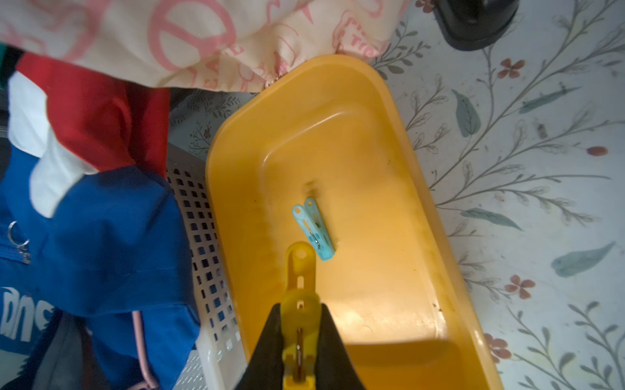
Query: Across the image, toward the blue cloth at pixel <109, 266>, which way does the yellow plastic clothespin at pixel <300, 305> need to go? Left or right?
Result: left
Query: Determine if the blue cloth at pixel <109, 266> sits right or left of the light-blue clothespin at pixel <307, 214> in the picture.
Result: left
Query: Is the blue cloth at pixel <109, 266> at a larger or smaller distance from the camera than the light-blue clothespin at pixel <307, 214>? Say farther or closer.
Result: closer
